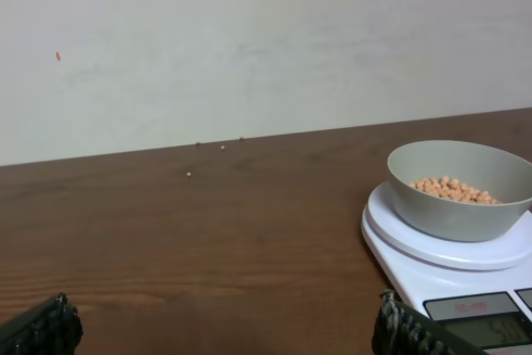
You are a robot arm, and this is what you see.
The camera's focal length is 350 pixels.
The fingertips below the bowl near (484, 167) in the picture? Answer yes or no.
Yes.
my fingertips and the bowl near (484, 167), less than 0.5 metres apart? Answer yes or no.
Yes.
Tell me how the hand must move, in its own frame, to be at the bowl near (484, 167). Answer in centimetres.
Right: 24.4 centimetres; down: 5.0 centimetres; forward: 24.1 centimetres.
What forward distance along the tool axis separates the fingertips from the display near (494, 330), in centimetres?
10.7 centimetres.
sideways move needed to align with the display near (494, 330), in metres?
Right: 0.185 metres.
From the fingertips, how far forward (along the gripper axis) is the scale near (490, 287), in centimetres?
14.1 centimetres.
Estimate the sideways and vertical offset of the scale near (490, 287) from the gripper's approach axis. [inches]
Right: 8.0 inches; down: 4.3 inches.
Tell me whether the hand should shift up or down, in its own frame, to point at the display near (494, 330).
Down.
